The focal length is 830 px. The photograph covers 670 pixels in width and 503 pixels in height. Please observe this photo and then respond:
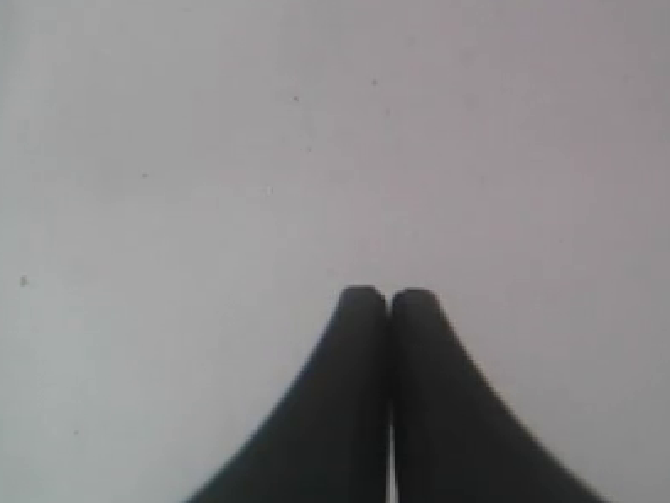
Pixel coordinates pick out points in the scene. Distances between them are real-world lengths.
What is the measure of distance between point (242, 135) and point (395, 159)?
2.14 inches

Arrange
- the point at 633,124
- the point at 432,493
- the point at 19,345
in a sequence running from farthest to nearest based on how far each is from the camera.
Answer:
the point at 19,345 → the point at 633,124 → the point at 432,493

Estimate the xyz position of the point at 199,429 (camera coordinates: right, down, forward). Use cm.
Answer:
(-5.0, 6.6, 32.5)

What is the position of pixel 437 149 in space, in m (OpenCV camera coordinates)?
(0.035, -0.035, 0.283)

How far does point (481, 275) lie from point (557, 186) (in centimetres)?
4.1

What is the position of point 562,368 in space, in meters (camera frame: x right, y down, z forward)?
(0.082, 0.042, 0.302)

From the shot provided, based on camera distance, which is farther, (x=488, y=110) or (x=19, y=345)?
(x=19, y=345)

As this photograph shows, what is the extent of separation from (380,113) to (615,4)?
0.280 ft

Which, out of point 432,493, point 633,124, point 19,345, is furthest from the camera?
point 19,345

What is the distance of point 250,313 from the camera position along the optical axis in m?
0.31

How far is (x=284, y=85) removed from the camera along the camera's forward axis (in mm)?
283

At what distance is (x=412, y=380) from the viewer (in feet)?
0.32

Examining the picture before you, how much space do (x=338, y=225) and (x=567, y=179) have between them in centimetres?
8.1

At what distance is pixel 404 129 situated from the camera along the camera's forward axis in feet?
0.93

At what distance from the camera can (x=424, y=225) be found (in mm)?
292

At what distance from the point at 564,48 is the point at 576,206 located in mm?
55

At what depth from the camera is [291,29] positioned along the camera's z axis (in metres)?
0.28

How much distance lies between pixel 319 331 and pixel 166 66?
0.11 m

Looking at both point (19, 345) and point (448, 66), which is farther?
point (19, 345)

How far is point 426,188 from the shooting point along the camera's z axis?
28.8 centimetres

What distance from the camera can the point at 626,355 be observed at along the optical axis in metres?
0.30

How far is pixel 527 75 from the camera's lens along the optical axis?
27.2 centimetres

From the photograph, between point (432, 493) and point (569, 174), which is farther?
point (569, 174)
